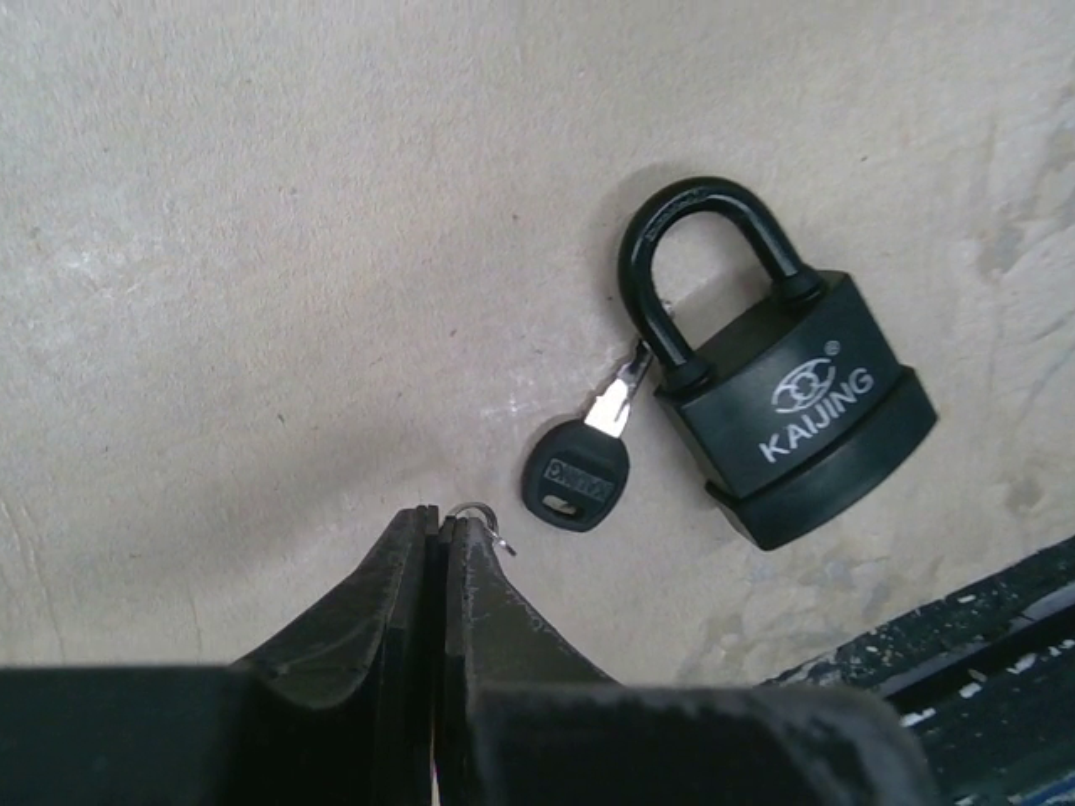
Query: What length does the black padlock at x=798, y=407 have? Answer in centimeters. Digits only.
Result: 8.9
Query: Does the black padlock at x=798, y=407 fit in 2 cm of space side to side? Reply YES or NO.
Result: NO
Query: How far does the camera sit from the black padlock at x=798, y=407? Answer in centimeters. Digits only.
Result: 16.8
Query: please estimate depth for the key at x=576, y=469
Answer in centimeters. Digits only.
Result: 18.4
